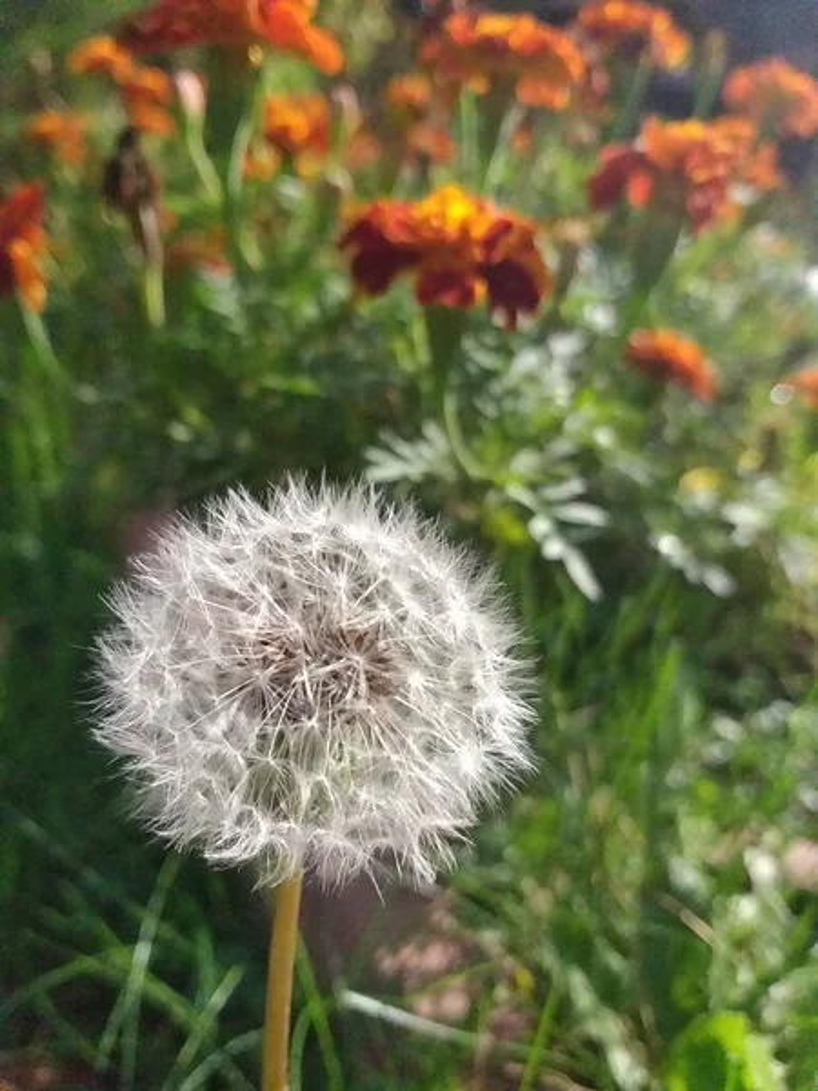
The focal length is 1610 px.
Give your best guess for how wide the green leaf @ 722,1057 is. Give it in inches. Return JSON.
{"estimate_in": 0.8}
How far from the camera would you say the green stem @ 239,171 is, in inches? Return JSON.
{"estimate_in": 15.6}
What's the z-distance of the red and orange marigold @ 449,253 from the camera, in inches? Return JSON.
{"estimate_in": 13.8}
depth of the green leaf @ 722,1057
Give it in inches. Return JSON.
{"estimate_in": 12.0}
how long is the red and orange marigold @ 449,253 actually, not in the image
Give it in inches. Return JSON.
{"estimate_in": 1.8}
